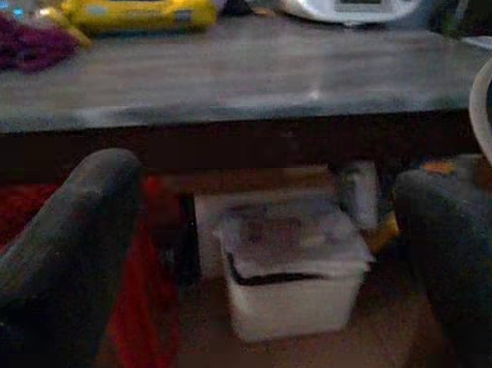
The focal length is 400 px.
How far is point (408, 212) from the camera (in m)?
0.095
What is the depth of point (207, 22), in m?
0.691
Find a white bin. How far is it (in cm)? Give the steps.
Location: (270, 309)
Endpoints: (226, 278), (371, 258)
Span in pixels = √((371 − 226)² + (278 − 258)²) = 146 px
Physical span ≈ 31.8 cm
Distance from the camera = focal length × physical span / span in pixels = 400 × 31.8 / 146 = 87.1 cm
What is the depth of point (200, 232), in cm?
103.7
